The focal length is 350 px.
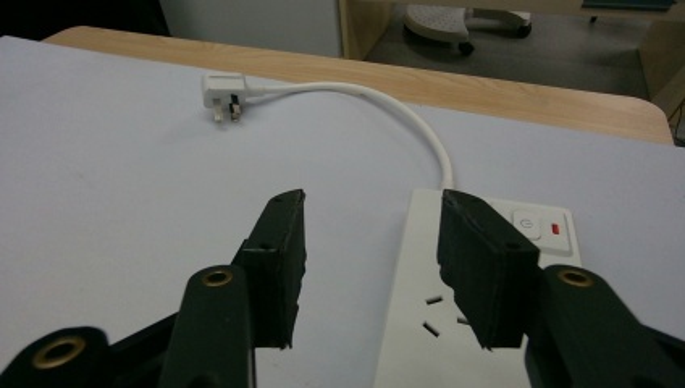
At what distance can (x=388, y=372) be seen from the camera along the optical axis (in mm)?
139

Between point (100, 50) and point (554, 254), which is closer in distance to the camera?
point (554, 254)

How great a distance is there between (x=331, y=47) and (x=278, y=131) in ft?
4.24

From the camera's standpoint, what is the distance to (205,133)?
303 millimetres

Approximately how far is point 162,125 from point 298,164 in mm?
145

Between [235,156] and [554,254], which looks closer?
[554,254]

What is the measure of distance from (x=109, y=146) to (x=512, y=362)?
1.091 ft

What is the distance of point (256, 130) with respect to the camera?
29.9 cm

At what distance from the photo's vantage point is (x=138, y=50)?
48.2 cm

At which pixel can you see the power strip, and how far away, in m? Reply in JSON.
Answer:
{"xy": [454, 348], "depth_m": 0.143}

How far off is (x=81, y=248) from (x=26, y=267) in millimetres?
32

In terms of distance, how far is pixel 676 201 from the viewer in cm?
21.1

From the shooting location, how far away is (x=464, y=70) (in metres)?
1.48

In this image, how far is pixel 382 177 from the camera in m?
0.25

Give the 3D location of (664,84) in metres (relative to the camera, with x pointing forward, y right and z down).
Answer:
(1.177, 1.089, -0.367)

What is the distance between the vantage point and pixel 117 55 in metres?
0.43

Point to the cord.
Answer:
(388, 104)

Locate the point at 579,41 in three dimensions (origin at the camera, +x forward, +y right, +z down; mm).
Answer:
(1584, 1079, -693)

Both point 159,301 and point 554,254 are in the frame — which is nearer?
point 554,254
